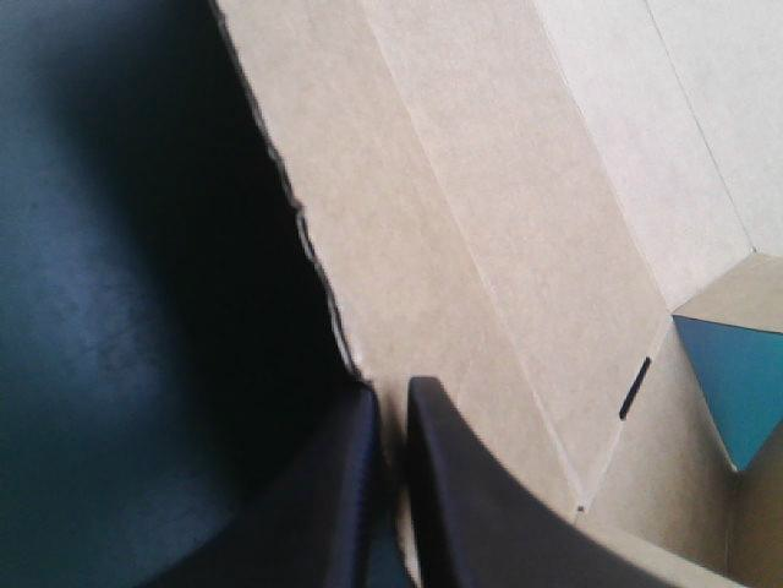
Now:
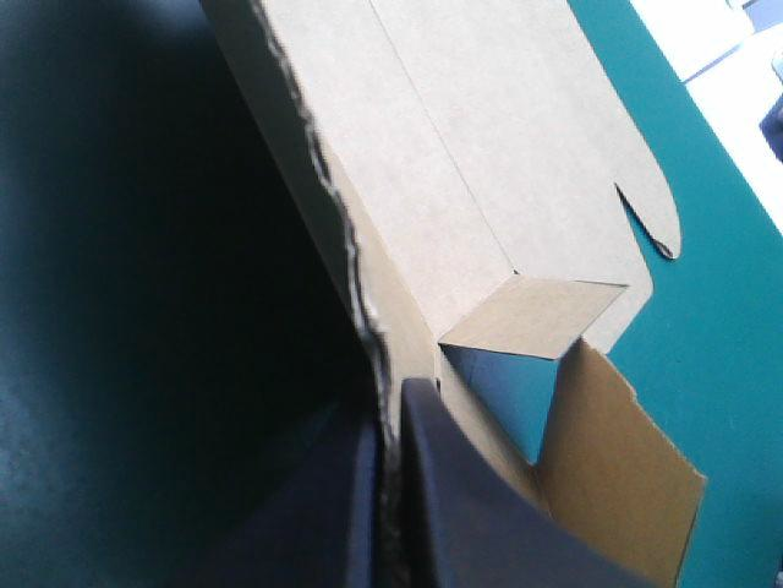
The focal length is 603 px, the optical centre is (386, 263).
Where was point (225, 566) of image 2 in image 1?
on the gripper
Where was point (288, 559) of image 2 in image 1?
on the gripper
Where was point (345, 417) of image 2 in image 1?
on the gripper
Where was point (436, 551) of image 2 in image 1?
on the gripper
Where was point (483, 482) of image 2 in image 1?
on the gripper
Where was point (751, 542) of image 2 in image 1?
out of view
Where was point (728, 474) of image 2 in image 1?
out of view
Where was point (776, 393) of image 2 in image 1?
out of view
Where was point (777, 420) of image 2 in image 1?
out of view
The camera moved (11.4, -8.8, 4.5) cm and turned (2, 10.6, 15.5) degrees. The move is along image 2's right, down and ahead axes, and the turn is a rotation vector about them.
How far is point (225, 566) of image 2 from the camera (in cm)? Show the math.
Same point in image 1: it moves with the camera, so can't triangulate
Depth ≈ 6.1 cm
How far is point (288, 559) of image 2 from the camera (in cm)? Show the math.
Same point in image 1: it moves with the camera, so can't triangulate
Depth ≈ 6.2 cm
